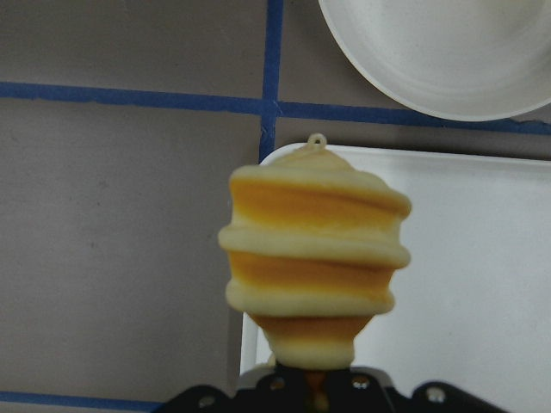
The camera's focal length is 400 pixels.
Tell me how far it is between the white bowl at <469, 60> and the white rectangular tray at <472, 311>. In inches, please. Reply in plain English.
In the real scene, the white bowl at <469, 60> and the white rectangular tray at <472, 311> are separated by 7.0 inches, point to point.
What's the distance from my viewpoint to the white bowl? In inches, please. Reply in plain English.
The estimated depth of the white bowl from the camera is 9.9 inches.
